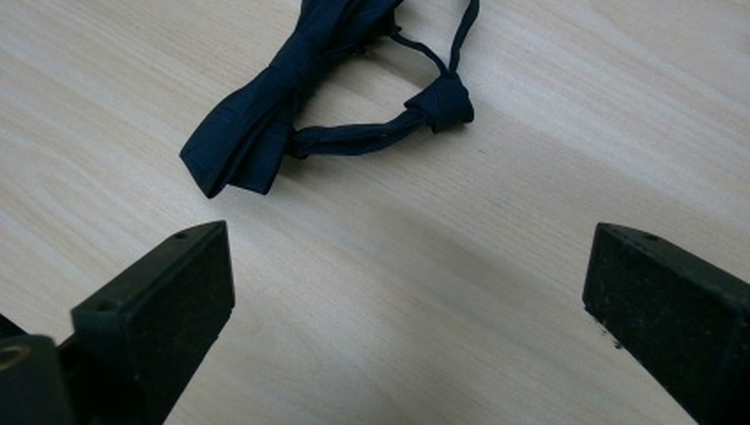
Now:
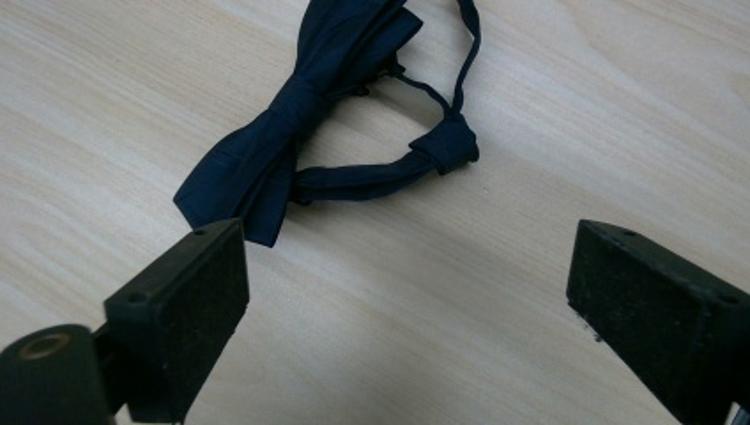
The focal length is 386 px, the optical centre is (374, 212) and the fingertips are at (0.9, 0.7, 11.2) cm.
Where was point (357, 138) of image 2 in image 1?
[357, 101]
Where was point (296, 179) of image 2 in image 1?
[293, 135]
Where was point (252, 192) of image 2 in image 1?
[247, 140]
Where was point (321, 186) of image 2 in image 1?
[316, 141]
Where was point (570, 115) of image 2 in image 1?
[570, 79]
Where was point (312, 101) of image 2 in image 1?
[310, 58]
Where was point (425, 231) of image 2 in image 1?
[419, 191]
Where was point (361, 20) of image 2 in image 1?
out of view
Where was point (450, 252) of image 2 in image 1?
[443, 213]
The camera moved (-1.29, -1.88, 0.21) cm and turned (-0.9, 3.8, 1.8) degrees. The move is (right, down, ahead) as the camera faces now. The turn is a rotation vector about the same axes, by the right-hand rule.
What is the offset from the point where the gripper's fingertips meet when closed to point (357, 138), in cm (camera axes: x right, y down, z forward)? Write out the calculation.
Match in image 1: (357, 101)
Lens distortion: small
With the camera's turn undone = (357, 101) rotated by (0.9, -3.8, -1.8) degrees = (327, 95)
Disparity in y = 95 - 138 = -43 px
Pixels from centre = 95 - 212 = -117 px
Depth = (focal length · move down - pixels from centre · move ahead) / disparity = (386 · (-1.88) - (-117) · 0.21) / (-43) = (-725.68 - (-24.57)) / (-43) = -701.11 / (-43) = 16.3 cm
Right of the camera = (x - centre x) · depth / focal length = (357 - 374) · 16.3 / 386 = -0.7 cm
Down from the camera = (y - centre y) · depth / focal length = (138 - 212) · 16.3 / 386 = -3.1 cm
From the fingertips = (right, down, depth) - fingertips = (-0.7, -3.1, 16.3) - (0.9, 0.7, 11.2) = (-1.6, -3.8, 5.1) cm
Would closing now pinch that exact spot? no
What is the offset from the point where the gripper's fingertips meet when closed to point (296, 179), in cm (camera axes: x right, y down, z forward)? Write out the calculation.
Match in image 1: (293, 135)
Lens distortion: small
With the camera's turn undone = (293, 135) rotated by (0.9, -3.8, -1.8) degrees = (263, 130)
Disparity in y = 130 - 179 = -49 px
Pixels from centre = 130 - 212 = -82 px
Depth = (focal length · move down - pixels from centre · move ahead) / disparity = (386 · (-1.88) - (-82) · 0.21) / (-49) = (-725.68 - (-17.22)) / (-49) = -708.46 / (-49) = 14.5 cm
Right of the camera = (x - centre x) · depth / focal length = (296 - 374) · 14.5 / 386 = -2.9 cm
Down from the camera = (y - centre y) · depth / focal length = (179 - 212) · 14.5 / 386 = -1.2 cm
From the fingertips = (right, down, depth) - fingertips = (-2.9, -1.2, 14.5) - (0.9, 0.7, 11.2) = (-3.8, -1.9, 3.3) cm
Would closing now pinch that exact spot? no
